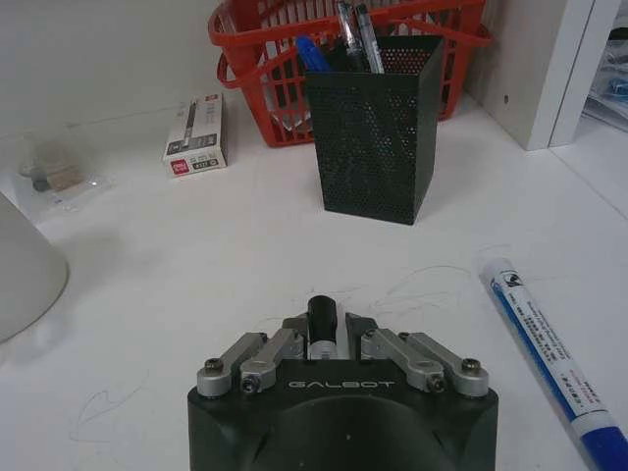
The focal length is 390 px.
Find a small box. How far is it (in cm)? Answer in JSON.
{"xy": [194, 146], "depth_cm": 35.9}
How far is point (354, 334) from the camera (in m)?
0.188
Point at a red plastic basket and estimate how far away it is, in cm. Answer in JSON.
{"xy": [256, 31], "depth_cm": 29.0}
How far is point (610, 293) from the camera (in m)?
0.209
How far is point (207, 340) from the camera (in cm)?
22.4
